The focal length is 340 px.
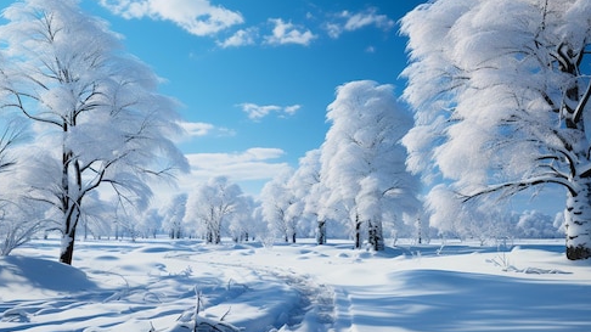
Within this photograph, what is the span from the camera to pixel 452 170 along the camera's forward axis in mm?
7539

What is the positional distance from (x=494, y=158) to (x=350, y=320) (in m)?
5.20

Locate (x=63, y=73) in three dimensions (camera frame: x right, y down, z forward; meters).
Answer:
(-6.83, -2.74, 10.56)

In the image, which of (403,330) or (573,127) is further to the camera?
(573,127)

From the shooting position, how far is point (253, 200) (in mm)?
68821

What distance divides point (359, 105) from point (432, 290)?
545 inches

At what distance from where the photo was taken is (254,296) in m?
6.58

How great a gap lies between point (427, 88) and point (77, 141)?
9417 millimetres

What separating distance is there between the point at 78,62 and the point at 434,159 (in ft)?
34.9

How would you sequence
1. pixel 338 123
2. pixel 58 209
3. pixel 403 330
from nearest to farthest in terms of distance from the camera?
pixel 403 330 → pixel 58 209 → pixel 338 123

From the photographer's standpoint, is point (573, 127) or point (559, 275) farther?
point (573, 127)

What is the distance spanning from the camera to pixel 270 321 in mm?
4847

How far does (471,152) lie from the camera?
707 cm

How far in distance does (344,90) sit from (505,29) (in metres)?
11.7

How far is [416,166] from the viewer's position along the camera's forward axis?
9.20m

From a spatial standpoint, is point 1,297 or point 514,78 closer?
point 1,297

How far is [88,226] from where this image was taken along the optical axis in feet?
36.4

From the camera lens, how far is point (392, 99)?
59.0 feet

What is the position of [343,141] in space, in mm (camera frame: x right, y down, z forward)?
(2656, -1310, 18327)

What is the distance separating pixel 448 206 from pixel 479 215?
1649mm

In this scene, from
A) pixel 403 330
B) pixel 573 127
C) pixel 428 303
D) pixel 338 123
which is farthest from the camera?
pixel 338 123

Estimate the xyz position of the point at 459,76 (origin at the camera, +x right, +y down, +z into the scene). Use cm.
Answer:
(442, -242, 890)

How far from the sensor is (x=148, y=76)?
11278 millimetres
